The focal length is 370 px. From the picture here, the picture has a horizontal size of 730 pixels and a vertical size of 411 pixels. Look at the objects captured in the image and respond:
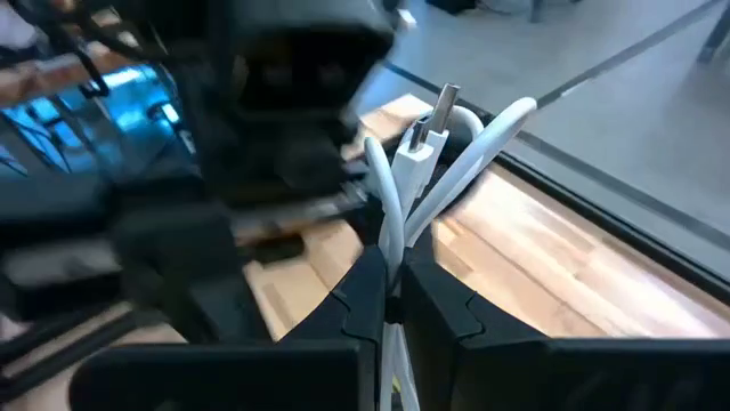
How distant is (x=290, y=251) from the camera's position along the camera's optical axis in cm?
16.7

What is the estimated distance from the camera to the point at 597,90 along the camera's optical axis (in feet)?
7.82

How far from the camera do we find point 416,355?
0.09 meters

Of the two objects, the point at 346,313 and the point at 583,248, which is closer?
the point at 346,313

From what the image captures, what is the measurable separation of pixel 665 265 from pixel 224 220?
1.835 ft

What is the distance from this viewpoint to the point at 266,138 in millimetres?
130

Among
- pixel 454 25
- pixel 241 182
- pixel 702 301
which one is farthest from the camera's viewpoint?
pixel 454 25

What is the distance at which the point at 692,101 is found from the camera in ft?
7.27

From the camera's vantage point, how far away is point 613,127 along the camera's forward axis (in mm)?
2124

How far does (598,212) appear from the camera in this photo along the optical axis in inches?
20.59

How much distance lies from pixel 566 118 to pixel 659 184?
2.095 ft

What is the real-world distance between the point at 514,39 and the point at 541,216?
2.90 metres

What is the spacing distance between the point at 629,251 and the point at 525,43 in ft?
9.45

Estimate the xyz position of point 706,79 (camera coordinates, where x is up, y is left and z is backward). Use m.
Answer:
(0.806, -2.197, -2.346)

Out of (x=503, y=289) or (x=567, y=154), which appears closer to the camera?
(x=503, y=289)

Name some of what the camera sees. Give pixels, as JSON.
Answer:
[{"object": "looped white cable", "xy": [428, 161]}]

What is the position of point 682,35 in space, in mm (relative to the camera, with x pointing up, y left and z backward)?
(1270, -2398, -2751)

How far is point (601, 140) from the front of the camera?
6.753 feet
